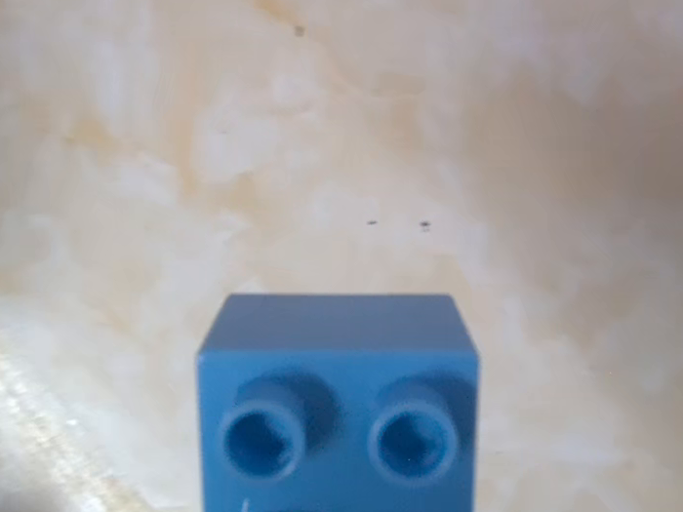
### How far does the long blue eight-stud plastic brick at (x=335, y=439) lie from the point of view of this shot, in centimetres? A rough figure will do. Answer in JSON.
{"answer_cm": 8}

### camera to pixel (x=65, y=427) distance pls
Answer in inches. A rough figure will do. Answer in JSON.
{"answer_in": 9}

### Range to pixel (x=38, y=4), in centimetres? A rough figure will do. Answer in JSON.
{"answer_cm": 21}

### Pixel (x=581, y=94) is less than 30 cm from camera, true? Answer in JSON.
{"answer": true}

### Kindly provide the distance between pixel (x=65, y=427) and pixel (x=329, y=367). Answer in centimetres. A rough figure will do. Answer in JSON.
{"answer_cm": 17}

